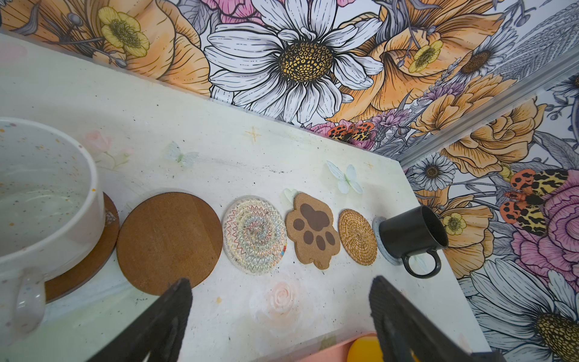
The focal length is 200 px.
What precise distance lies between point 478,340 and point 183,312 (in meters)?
0.71

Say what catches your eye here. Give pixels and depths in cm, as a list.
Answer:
- brown disc [93, 263]: 19.0 cm
- white speckled mug [47, 188]: 18.9 cm
- tan coiled rattan round [356, 236]: 41.7 cm
- grey-blue woven round [388, 256]: 44.0 cm
- matte black mug [410, 231]: 40.3 cm

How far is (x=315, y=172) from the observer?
1.474 ft

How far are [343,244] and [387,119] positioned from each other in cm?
37.1

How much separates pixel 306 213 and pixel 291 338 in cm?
17.2

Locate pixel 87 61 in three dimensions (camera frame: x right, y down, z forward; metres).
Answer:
(-0.279, -0.151, 0.291)

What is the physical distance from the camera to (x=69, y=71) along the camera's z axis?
27.1cm

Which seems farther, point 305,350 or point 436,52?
point 436,52

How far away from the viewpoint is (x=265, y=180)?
14.25 inches

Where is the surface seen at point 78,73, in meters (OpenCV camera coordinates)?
(-0.277, -0.128, 0.276)

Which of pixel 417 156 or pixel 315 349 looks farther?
pixel 417 156

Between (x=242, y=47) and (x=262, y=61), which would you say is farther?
(x=262, y=61)

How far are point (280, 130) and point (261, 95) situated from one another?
8.0cm

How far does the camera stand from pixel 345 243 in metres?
0.39

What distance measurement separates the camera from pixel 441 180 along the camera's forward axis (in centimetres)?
67.5

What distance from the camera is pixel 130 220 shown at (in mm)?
221

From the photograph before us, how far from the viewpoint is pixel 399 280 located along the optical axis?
1.409 ft

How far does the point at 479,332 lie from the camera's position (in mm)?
497
